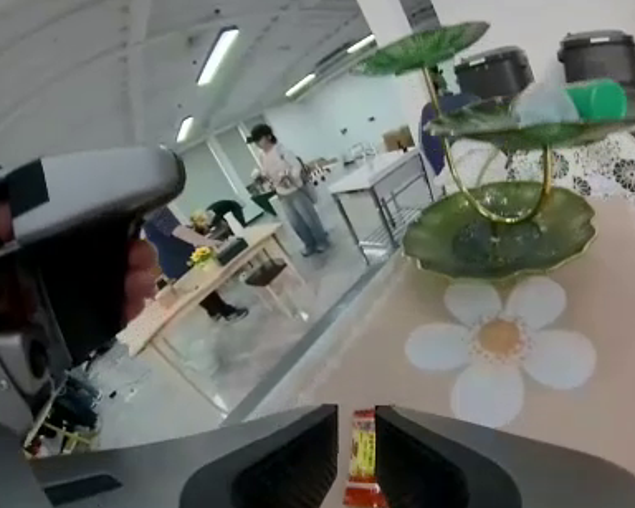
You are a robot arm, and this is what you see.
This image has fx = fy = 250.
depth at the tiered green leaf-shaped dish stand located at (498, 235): 27.7 cm
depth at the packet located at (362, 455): 15.7 cm
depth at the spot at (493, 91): 143.5 cm
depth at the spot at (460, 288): 26.5 cm
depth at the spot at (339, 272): 238.5 cm
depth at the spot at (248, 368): 184.9 cm
